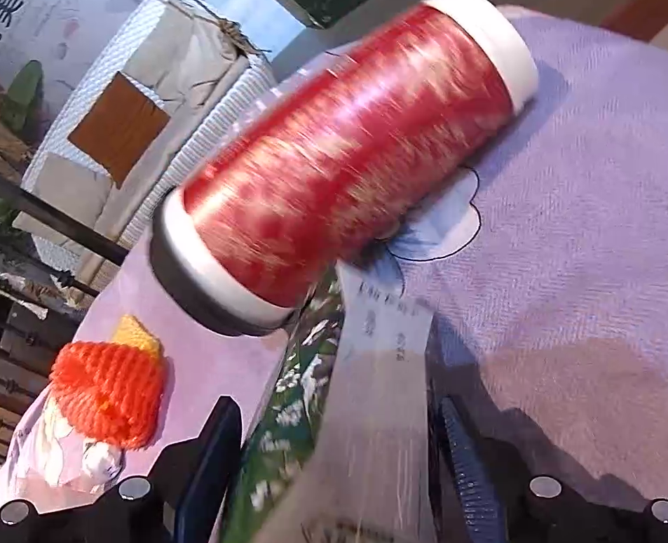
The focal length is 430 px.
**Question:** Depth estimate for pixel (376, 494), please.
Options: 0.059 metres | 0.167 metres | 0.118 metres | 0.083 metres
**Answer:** 0.083 metres

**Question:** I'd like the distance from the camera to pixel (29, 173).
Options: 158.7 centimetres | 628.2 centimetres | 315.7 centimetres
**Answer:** 158.7 centimetres

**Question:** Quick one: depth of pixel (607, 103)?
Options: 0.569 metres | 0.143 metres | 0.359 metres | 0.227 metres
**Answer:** 0.143 metres

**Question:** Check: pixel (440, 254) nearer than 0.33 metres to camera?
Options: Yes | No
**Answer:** Yes

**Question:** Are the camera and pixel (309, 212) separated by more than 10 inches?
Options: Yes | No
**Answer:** No

